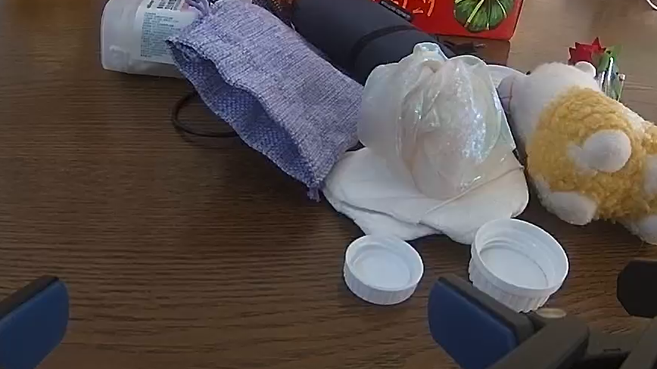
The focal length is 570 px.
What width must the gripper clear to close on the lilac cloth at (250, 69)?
8.8 cm
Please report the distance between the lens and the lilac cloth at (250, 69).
23.9 cm
